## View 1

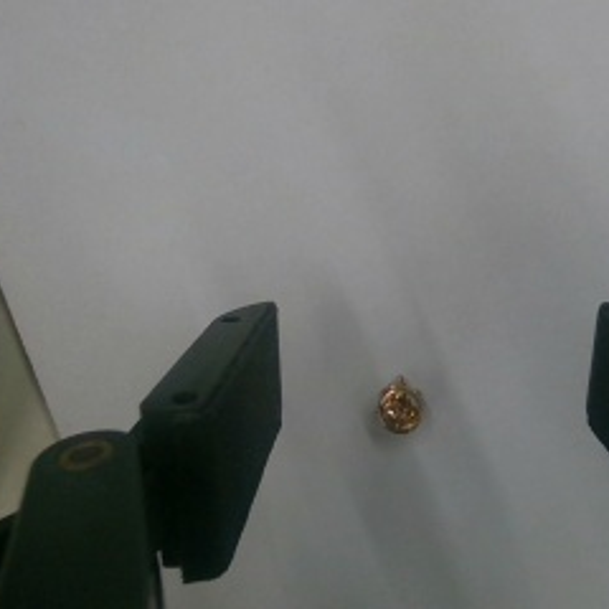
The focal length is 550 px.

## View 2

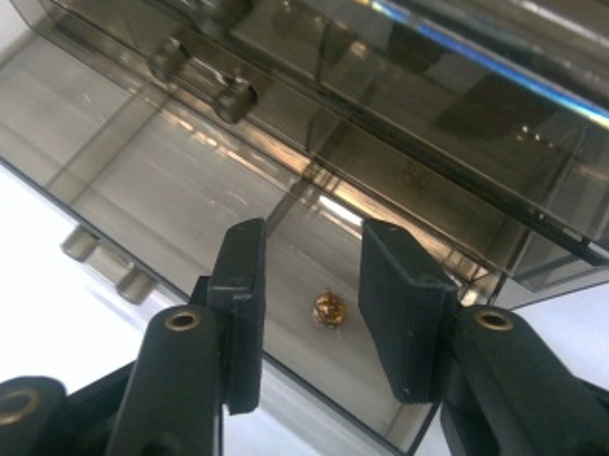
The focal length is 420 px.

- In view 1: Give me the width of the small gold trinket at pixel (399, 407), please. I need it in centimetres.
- My estimate is 1.2 centimetres.
